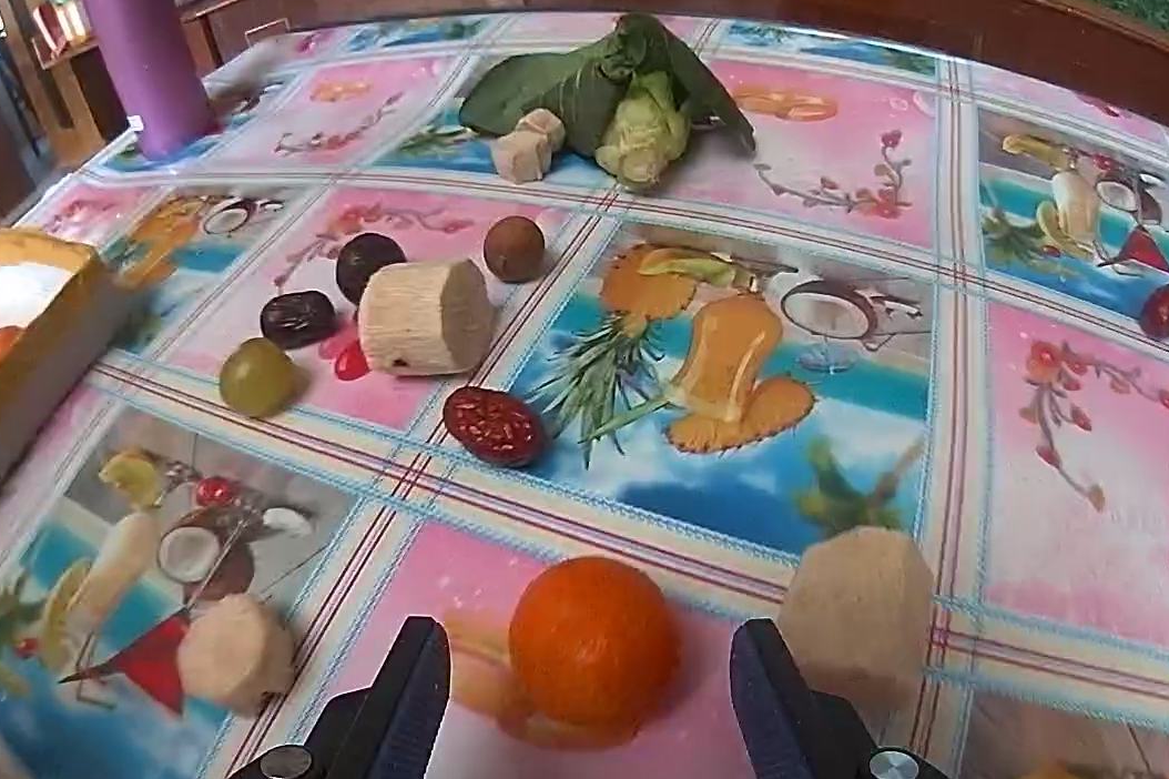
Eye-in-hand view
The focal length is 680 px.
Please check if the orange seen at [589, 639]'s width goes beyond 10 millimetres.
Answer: yes
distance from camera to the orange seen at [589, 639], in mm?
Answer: 124
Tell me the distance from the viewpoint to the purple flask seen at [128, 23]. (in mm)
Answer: 312
